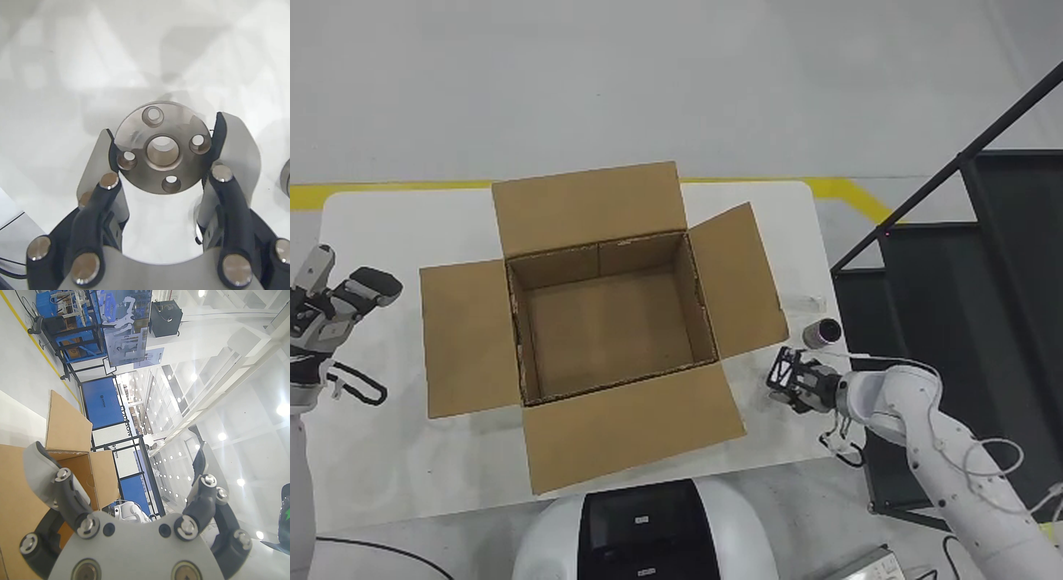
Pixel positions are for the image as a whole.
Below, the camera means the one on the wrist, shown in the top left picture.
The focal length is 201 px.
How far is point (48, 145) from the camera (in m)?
0.162
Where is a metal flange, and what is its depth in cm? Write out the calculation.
Location: (163, 158)
Edges: (163, 101), (163, 194)
Size in pixels = 194 - 101 = 93 px
Actual size: about 5.2 cm
Distance = focal length * actual size / size in pixels = 201 * 5.2 / 93 = 11.2 cm
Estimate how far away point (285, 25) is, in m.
0.139
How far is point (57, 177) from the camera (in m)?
0.169
